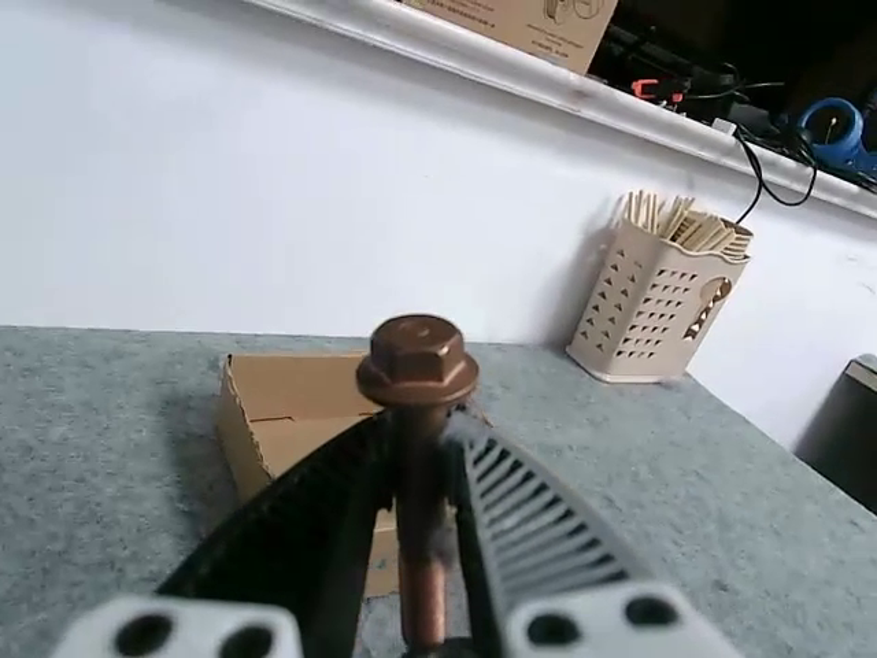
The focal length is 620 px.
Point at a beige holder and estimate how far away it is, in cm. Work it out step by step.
Position in the image: (659, 295)
Edges: (625, 382), (682, 247)
Span in pixels = sqrt((682 - 625)^2 + (382 - 247)^2) = 147 px
Physical span ≈ 15.0 cm
Depth = focal length * physical span / span in pixels = 620 * 15.0 / 147 = 63.3 cm
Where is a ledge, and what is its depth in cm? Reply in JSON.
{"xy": [385, 23], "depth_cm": 40.6}
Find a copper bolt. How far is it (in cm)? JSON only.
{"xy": [418, 370], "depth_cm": 10.3}
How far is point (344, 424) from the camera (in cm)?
42.5
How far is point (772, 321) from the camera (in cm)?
82.2
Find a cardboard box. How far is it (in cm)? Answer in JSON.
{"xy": [558, 30], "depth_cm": 52.1}
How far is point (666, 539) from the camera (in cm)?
42.4
